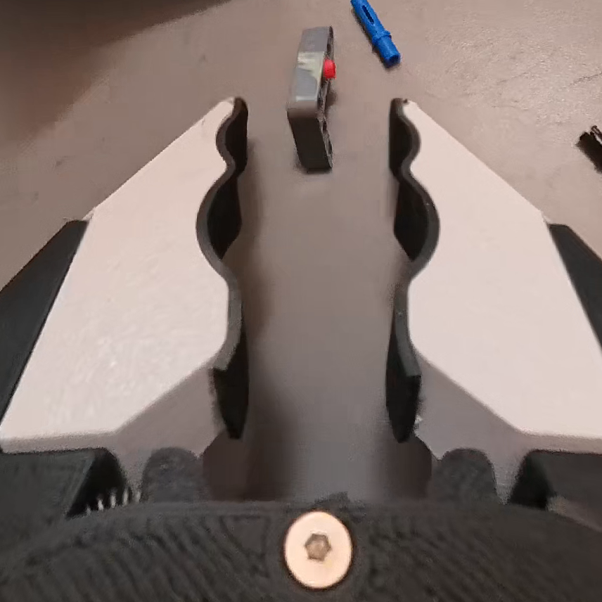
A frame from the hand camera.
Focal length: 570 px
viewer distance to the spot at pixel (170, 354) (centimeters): 7.6
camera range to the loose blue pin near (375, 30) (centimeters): 14.6
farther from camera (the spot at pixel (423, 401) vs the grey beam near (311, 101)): grey beam near (311, 101)
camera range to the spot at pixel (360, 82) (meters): 0.152
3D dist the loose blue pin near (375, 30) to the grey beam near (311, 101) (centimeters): 3.5
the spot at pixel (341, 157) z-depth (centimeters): 15.2
